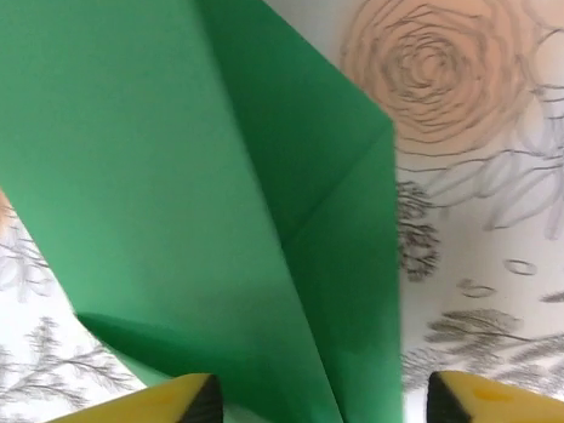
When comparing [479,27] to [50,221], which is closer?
[479,27]

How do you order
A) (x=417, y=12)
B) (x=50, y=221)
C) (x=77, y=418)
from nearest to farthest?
(x=77, y=418) → (x=417, y=12) → (x=50, y=221)

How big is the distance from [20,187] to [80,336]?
4.8 centimetres

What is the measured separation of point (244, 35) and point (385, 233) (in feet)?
0.176

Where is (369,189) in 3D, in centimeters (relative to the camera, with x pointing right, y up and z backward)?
(1.9, 0.5, -10.4)

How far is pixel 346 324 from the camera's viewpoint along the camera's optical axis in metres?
0.108

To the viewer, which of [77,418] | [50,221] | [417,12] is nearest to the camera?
[77,418]

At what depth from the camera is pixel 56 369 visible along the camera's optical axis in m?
0.157

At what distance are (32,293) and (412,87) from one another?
13.0cm

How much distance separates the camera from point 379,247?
0.106m

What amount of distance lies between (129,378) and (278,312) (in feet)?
0.214

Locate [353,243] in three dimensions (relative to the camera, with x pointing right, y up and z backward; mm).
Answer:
(16, -7, -106)

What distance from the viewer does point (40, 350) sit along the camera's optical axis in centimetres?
15.7

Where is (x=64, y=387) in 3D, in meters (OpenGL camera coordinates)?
(-0.071, -0.057, -0.157)

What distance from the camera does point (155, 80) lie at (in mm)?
107

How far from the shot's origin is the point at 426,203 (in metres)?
0.102

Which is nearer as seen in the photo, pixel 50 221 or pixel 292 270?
pixel 292 270

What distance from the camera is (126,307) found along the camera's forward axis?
132 millimetres

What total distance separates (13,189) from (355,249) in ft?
0.327

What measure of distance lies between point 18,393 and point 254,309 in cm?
10.8

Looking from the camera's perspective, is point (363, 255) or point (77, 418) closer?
point (77, 418)

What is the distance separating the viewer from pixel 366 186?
104 mm

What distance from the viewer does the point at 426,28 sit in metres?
0.095
